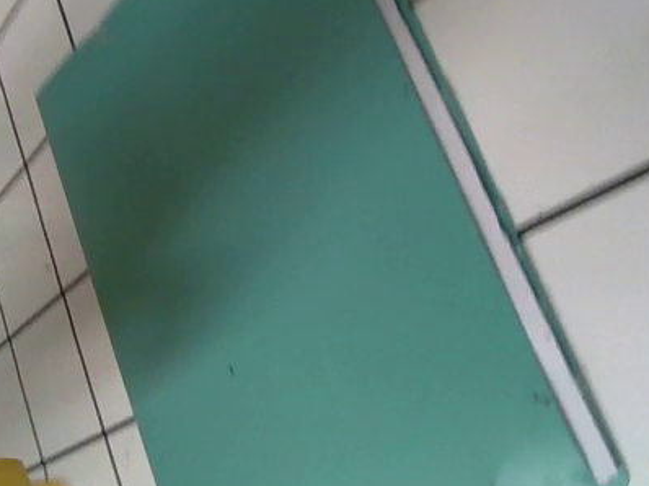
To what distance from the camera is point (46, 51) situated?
0.43m

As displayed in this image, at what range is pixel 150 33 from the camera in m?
0.35

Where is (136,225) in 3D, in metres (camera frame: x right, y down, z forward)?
(-0.109, -0.010, 0.376)

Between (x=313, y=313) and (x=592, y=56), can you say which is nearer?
(x=592, y=56)

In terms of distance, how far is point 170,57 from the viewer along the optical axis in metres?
0.34

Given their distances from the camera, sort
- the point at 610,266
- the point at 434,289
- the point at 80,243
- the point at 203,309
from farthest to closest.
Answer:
1. the point at 80,243
2. the point at 203,309
3. the point at 434,289
4. the point at 610,266

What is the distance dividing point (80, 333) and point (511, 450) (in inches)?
12.02

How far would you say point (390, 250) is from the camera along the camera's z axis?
0.855 feet

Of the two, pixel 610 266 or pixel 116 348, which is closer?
pixel 610 266

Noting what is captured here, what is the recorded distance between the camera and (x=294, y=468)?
305mm

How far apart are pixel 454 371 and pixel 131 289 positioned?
21.4 cm

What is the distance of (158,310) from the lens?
1.195 ft

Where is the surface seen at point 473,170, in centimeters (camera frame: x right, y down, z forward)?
(5.4, -2.6, 23.5)

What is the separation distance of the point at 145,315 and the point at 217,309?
0.06 meters

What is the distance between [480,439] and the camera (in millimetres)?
240

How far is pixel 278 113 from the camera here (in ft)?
0.97

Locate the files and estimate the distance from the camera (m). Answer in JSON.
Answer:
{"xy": [524, 289], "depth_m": 0.225}

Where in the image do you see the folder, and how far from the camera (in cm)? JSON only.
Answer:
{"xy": [299, 278], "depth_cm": 29.5}

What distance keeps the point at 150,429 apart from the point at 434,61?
0.26 meters
